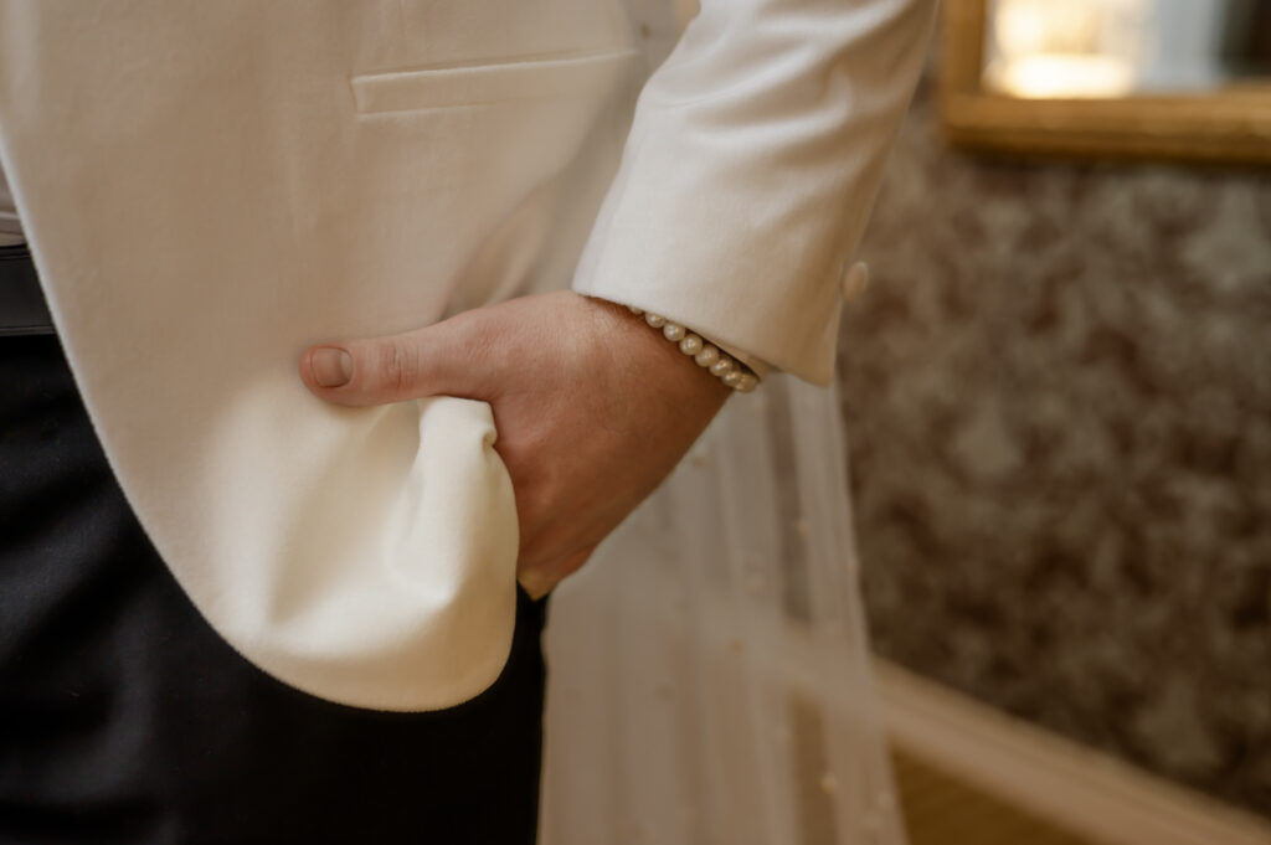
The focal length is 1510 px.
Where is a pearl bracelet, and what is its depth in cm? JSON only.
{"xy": [703, 353], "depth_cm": 58.7}
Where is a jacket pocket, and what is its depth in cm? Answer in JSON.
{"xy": [487, 82], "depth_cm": 57.5}
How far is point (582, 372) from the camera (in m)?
0.57
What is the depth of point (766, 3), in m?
0.58
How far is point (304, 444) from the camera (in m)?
0.55
